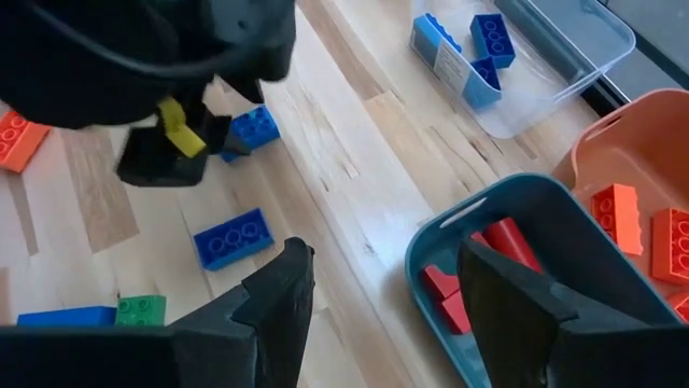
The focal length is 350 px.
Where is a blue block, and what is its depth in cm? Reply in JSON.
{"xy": [233, 240], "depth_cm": 31.8}
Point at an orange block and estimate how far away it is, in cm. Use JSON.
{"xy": [616, 201], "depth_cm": 31.1}
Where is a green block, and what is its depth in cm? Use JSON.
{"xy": [140, 308], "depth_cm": 29.0}
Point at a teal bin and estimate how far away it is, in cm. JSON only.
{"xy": [579, 257], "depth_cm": 28.1}
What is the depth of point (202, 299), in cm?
31.4
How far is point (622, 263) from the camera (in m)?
0.250
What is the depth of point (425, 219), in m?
0.343
